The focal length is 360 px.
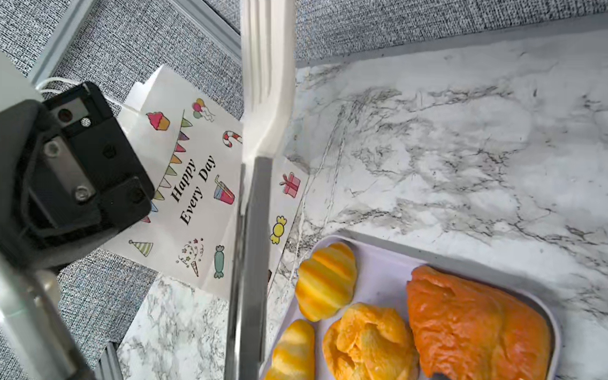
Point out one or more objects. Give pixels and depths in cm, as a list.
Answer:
- round bun (372,355): 32.4 cm
- white paper bag (191,191): 42.9 cm
- reddish-orange wedge (480,343): 28.6 cm

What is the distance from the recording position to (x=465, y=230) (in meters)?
0.375

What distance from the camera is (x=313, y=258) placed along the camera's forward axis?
1.401ft

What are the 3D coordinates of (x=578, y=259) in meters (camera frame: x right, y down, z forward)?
(0.210, 0.050, 0.308)

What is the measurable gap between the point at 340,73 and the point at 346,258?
1.129 ft

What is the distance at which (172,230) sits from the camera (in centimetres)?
41.2

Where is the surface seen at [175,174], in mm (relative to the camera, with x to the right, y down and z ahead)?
(-156, -18, 415)

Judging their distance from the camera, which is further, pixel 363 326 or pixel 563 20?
pixel 563 20

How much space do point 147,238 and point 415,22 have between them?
465 mm

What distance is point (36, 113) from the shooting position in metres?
0.132

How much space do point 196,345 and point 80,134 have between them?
1.667 feet

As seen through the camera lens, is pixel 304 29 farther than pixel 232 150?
Yes

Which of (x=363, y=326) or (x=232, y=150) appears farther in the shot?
(x=232, y=150)

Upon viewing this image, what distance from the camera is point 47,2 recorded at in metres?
0.637

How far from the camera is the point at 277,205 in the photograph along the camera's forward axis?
1.744 ft

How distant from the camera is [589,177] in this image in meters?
0.328

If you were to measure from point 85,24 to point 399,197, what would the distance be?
0.684 meters

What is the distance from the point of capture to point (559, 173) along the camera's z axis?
0.345 m
